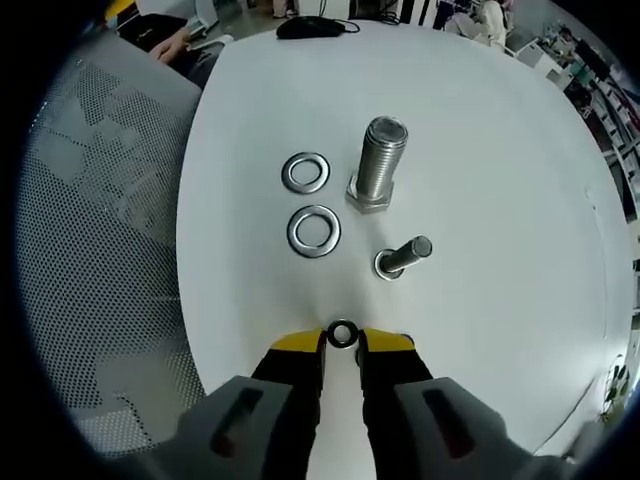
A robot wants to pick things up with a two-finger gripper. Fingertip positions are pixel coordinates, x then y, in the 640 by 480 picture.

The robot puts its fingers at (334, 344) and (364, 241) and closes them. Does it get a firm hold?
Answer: No

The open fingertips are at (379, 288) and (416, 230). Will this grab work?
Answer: Yes

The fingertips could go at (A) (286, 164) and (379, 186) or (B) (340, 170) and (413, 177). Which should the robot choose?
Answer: B

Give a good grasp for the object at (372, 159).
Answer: [[330, 159], [422, 181]]

